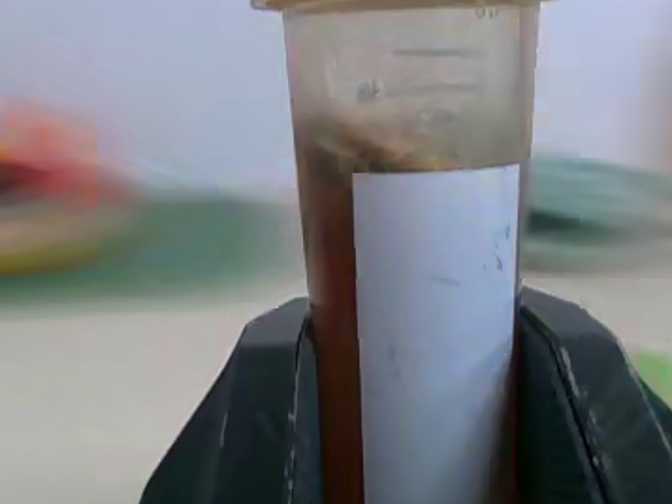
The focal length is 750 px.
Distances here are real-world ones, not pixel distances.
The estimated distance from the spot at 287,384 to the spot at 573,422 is 1 inch.
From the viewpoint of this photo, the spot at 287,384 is 3 inches away.
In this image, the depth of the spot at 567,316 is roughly 3 inches.
